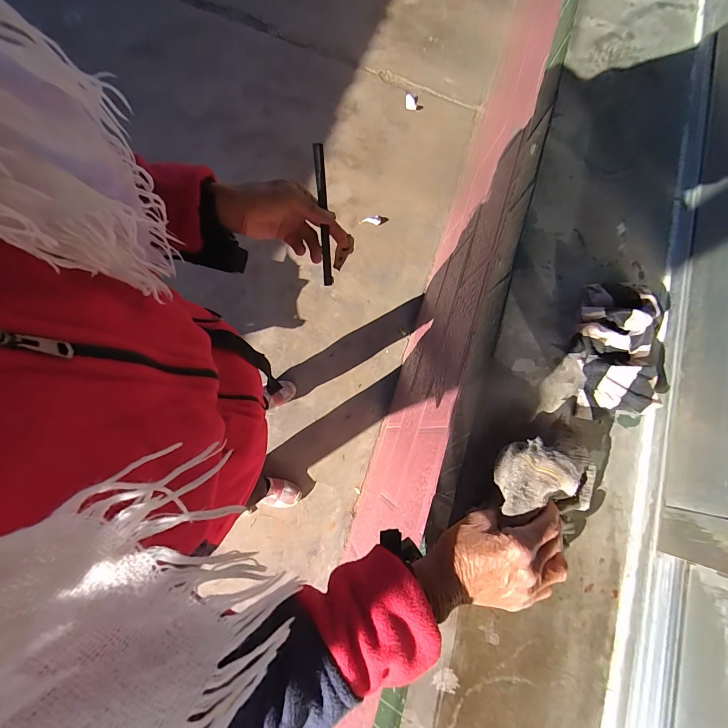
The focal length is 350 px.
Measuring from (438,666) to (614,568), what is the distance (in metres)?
0.208

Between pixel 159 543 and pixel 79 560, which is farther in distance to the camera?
pixel 159 543

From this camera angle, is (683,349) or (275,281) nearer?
(683,349)

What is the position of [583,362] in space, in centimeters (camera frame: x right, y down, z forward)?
(25.9, -0.2, 41.5)

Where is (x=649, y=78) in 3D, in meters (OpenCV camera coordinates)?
(0.413, -0.414, 0.509)

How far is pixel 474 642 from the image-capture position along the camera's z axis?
0.354 meters

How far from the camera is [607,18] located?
50.5cm

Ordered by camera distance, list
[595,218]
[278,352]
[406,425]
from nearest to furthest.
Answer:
[595,218]
[406,425]
[278,352]

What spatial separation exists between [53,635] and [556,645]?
43.7 cm

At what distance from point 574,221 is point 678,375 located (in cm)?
22.1

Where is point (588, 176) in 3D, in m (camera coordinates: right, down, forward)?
(0.304, -0.253, 0.475)

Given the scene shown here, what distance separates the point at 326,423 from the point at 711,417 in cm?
111.1

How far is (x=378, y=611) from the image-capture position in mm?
275

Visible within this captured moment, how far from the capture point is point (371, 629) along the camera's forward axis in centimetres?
26.9

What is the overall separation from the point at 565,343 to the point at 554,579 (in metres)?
0.255

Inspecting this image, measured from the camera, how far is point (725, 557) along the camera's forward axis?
29.5cm

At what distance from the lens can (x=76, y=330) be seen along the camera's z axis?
0.178m

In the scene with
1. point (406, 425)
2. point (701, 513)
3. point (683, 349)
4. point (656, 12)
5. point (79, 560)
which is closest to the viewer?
point (79, 560)

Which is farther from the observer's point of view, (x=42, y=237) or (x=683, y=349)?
(x=683, y=349)

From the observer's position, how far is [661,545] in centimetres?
34.4

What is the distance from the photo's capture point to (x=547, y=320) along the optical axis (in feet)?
1.414

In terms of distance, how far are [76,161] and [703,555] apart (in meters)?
0.527

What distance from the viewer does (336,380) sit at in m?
1.366
